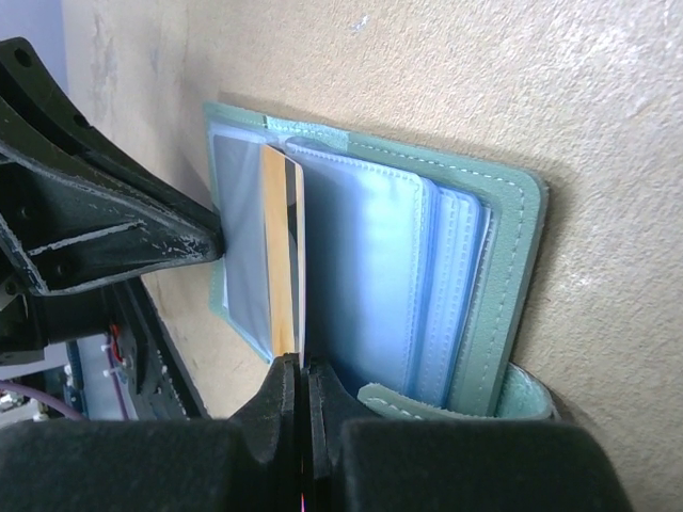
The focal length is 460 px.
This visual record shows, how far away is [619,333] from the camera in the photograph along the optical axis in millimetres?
85

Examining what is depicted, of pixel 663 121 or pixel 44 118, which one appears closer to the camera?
pixel 663 121

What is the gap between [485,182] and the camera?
101mm

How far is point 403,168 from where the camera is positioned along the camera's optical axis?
0.120m

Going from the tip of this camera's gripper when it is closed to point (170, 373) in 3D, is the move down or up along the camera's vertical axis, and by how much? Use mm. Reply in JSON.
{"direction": "down", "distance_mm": 52}

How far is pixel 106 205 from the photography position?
0.619 ft

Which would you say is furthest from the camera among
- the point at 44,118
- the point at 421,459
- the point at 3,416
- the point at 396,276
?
the point at 3,416

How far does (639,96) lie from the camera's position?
0.255 ft

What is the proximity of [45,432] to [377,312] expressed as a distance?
106 mm

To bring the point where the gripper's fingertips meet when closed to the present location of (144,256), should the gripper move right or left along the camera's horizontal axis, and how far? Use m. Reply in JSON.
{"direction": "left", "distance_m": 0.077}

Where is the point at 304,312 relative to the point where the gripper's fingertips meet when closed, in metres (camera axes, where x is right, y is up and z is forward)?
(0.001, 0.020, 0.001)

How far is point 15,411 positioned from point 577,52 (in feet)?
5.933

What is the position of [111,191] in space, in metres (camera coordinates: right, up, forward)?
(-0.094, 0.026, 0.183)

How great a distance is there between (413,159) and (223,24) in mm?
124

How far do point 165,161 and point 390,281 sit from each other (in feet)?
0.672

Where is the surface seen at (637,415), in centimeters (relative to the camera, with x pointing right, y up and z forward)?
(5.2, -2.8, 8.5)

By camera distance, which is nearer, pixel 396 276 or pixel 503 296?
pixel 503 296

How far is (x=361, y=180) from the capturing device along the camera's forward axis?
5.14 inches

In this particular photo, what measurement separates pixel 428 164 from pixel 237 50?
0.369 ft

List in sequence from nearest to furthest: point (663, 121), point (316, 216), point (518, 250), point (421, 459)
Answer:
point (421, 459) → point (663, 121) → point (518, 250) → point (316, 216)

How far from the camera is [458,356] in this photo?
0.112 metres

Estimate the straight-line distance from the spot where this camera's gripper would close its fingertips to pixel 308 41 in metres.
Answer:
0.106

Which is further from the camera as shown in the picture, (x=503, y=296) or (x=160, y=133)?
(x=160, y=133)

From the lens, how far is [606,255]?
8.5cm

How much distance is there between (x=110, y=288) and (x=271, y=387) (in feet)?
1.208

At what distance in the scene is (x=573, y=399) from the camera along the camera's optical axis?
9.4 cm

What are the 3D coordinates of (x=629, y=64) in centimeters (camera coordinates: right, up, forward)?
(4.7, 3.1, 7.8)
